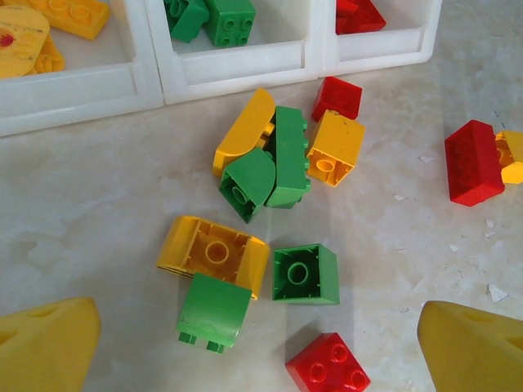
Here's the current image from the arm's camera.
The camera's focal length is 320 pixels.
Is it the containers @ column 238, row 73 or the red brick @ column 328, row 364 that is farther from the gripper's fingertips?
[A] the red brick [B] the containers
[B]
In this shot, which object is closer to the gripper's fingertips, the green brick @ column 306, row 275 or the loose legos @ column 282, row 159?
[A] the green brick [B] the loose legos
[A]
